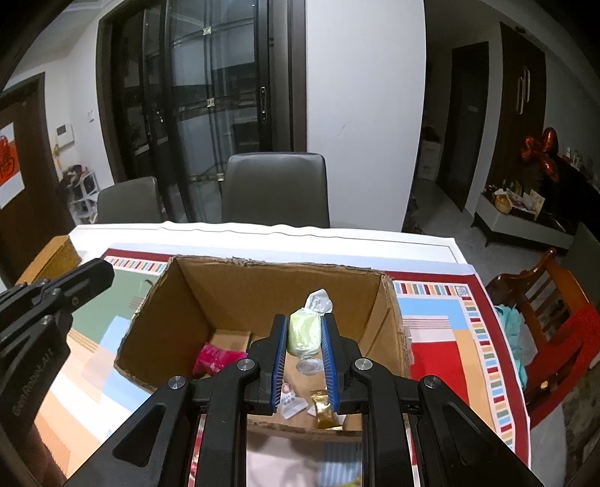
Query: depth from camera for point (404, 94)
Measure in centimeters. Reply in plain English.
Result: Roughly 84.8 centimeters from the viewpoint.
Query: I'd like to know the distance between point (404, 94) and point (440, 100). Measure in centimeters. Reply in plain English.
Result: Approximately 248.1 centimeters.
Query: distance point (279, 114) and point (161, 362)
Measure in centimeters. Reply in plain English.
Result: It comes to 127.0 centimeters.
Query: camera distance: point (222, 154) less than point (440, 100)? Return a boolean.
Result: true
Query: What is the depth value of point (279, 114)? Measure in centimeters. Reply in plain English.
Result: Depth: 108.9 centimeters.
Query: Give the 3D distance separating point (223, 390) and point (374, 173). Measure in centimeters. Reply in plain English.
Result: 126.4 centimeters
Query: How far does point (223, 390) lie from the point of view of this shot? Measure in centimeters. Reply in plain English.
Result: Maybe 6.2 centimeters.
